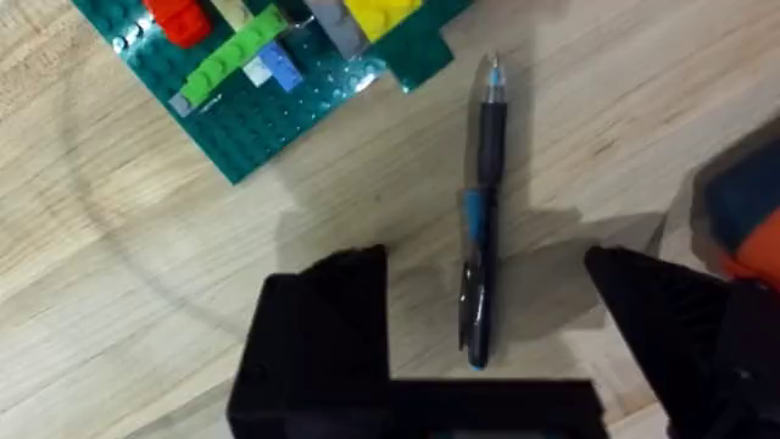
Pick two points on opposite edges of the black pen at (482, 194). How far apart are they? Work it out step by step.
Real size ≈ 14.0 cm
Edges: (471, 364), (491, 60)
Apparent size = √((491 − 471)² + (364 − 60)²) = 305 px
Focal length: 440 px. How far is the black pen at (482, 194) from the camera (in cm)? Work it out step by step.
Distance from the camera = focal length × real size / apparent size = 440 × 14.0 / 305 = 20.2 cm
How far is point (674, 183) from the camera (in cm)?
20.2
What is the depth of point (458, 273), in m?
0.213
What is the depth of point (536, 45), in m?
0.181
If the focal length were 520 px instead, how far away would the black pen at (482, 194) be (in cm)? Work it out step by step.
Distance from the camera = focal length × real size / apparent size = 520 × 14.0 / 305 = 23.9 cm
